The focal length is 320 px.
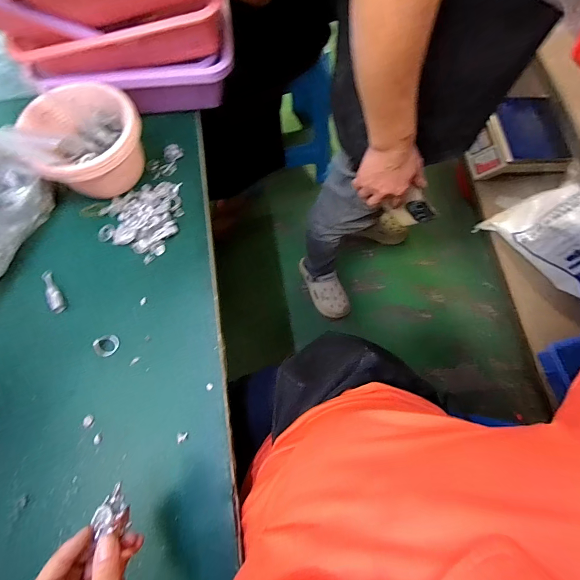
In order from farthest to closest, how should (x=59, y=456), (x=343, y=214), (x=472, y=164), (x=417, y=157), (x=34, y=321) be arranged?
1. (x=472, y=164)
2. (x=343, y=214)
3. (x=417, y=157)
4. (x=34, y=321)
5. (x=59, y=456)

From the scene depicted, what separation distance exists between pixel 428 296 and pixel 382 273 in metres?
0.187

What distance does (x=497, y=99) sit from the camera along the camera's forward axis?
49.5cm

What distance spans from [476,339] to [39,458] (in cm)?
122.9

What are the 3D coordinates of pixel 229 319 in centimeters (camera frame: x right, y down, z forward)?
(-23.3, 11.3, 123.5)

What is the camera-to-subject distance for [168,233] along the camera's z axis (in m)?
0.470

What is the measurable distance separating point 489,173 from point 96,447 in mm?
1288

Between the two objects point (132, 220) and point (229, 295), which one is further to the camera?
point (229, 295)

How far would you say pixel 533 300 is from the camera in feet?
3.137

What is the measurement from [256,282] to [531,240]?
92.7cm

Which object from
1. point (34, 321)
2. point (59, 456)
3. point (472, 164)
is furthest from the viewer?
point (472, 164)

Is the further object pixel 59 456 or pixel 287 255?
pixel 287 255

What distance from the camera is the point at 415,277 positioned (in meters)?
1.245

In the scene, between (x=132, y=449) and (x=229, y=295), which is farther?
(x=229, y=295)

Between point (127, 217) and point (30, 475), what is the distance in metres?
0.345

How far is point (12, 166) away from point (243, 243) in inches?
35.30

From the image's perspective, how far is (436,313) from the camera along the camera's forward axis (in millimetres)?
1183

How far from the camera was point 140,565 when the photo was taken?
0.340 metres

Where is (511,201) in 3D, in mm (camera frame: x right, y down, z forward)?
(735, -294, 1069)

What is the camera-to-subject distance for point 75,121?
0.459m

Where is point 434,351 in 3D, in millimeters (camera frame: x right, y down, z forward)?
(520, 221, 1162)

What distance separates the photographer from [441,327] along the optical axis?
117.2 cm

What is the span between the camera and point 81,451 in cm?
38.7
